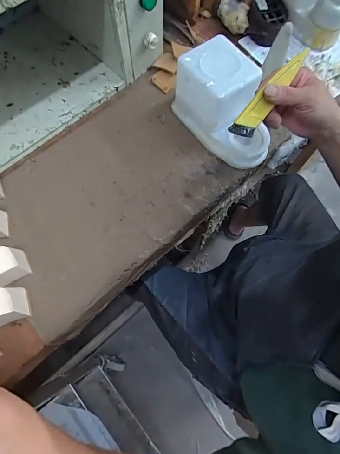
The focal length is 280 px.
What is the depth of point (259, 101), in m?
0.36
